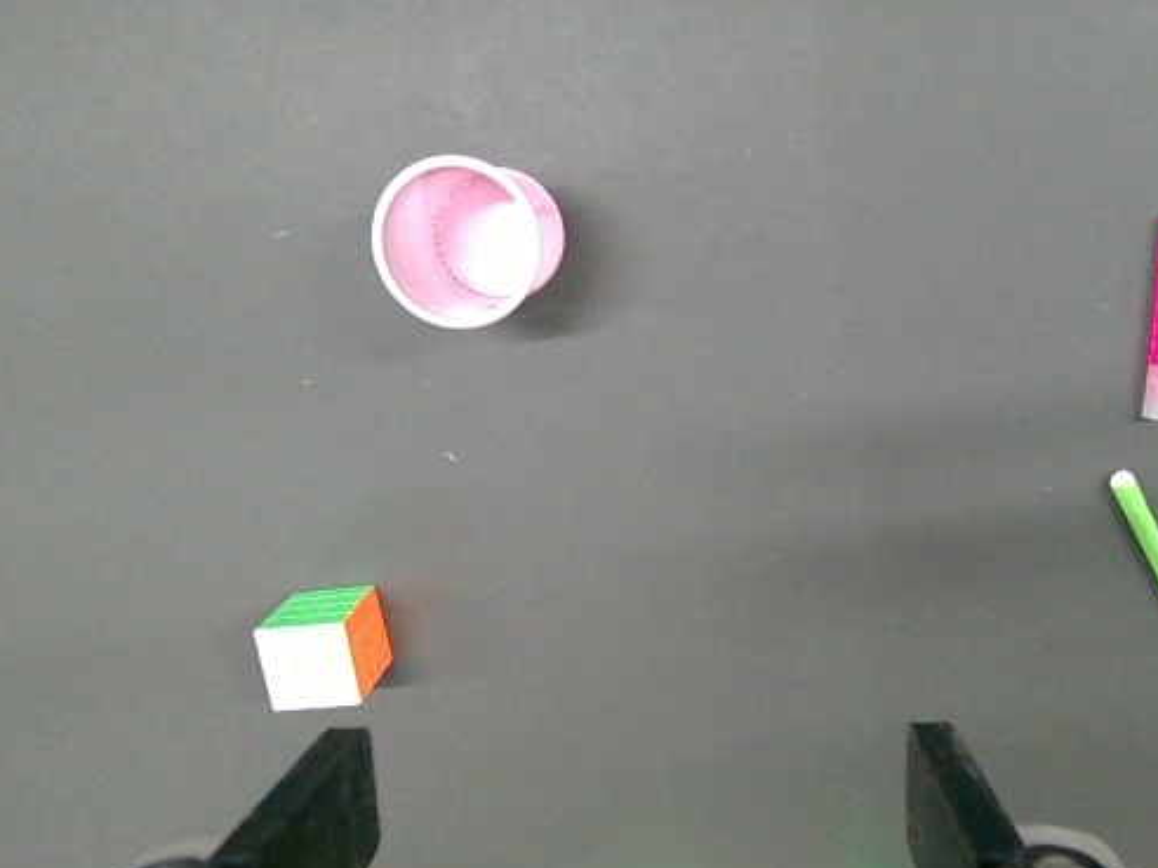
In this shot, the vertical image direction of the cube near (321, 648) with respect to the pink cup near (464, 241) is down.
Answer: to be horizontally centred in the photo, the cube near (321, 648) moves right.
